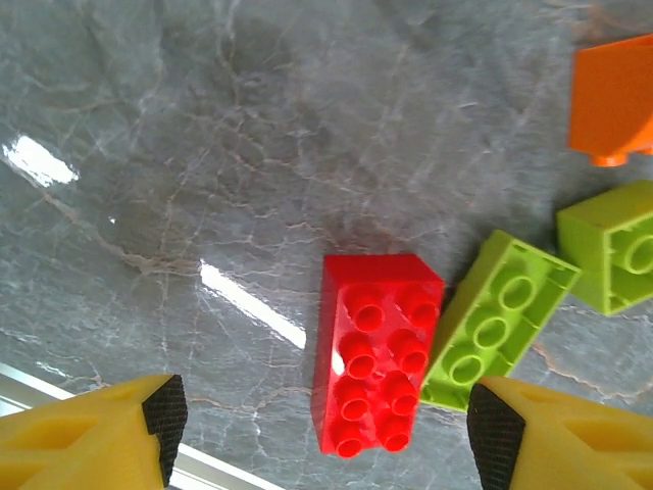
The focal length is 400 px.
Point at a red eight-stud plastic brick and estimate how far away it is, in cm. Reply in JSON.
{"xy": [375, 352], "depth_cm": 11.9}
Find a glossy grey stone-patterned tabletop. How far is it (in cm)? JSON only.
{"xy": [204, 153], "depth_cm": 10.6}
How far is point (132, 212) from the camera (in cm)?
10.8
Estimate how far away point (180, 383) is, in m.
0.09
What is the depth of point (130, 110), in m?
0.10
